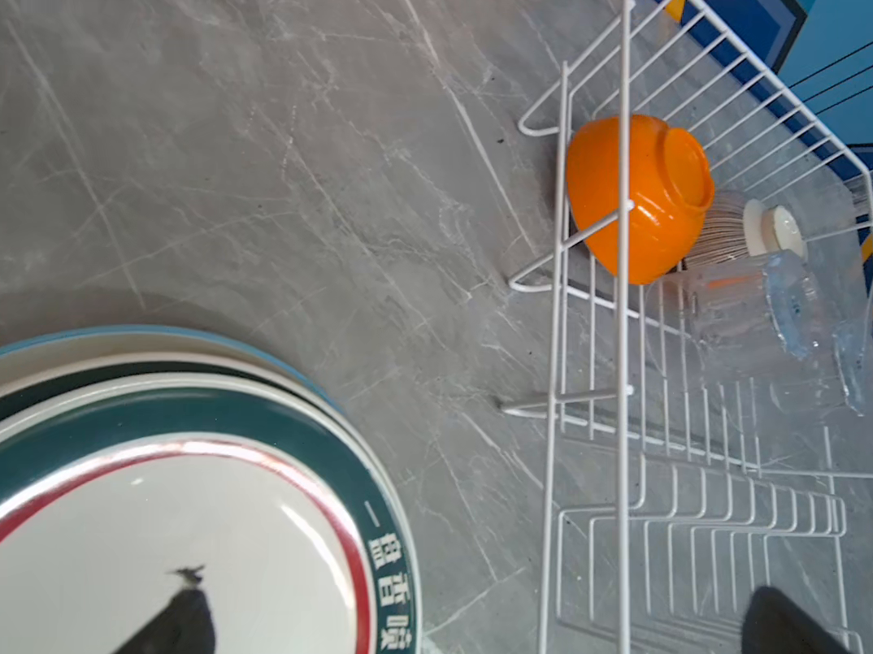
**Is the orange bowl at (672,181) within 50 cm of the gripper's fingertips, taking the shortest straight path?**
yes

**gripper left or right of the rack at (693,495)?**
left

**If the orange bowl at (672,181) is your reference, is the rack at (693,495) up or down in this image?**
down

